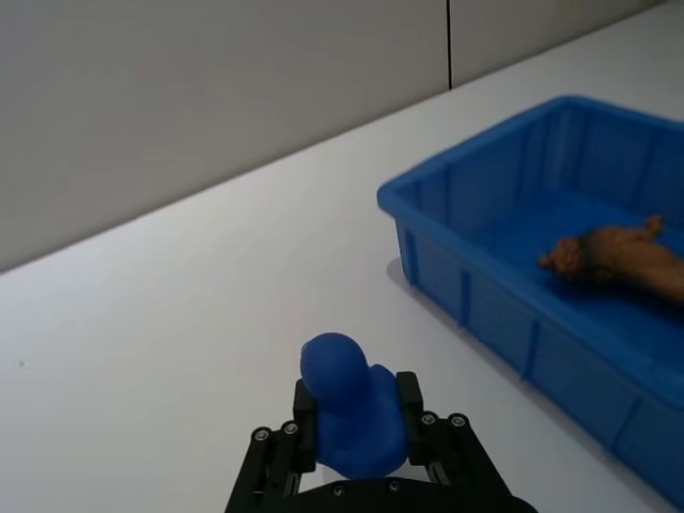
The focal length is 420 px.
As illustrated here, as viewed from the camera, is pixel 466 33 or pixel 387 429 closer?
pixel 387 429

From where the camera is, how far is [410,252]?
254mm

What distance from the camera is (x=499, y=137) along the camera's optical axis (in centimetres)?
27.2

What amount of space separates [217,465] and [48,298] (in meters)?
0.217

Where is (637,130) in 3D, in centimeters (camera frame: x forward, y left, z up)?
(26.6, -18.7, 7.6)

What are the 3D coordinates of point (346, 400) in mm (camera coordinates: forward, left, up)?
(148, -1, -53)

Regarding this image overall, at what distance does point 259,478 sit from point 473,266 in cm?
12.2

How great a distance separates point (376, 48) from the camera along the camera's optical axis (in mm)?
457

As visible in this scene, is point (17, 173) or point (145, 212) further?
point (145, 212)

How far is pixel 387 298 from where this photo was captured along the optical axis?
11.00 inches

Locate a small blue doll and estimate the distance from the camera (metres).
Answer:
(352, 406), 0.151 metres

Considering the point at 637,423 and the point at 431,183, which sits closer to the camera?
the point at 637,423

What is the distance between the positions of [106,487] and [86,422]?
4.7 cm

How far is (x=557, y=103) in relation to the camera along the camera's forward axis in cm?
29.2

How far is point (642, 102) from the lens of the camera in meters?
0.417

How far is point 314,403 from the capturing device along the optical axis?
0.510ft

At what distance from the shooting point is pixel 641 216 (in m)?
0.288

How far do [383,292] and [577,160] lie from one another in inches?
6.98
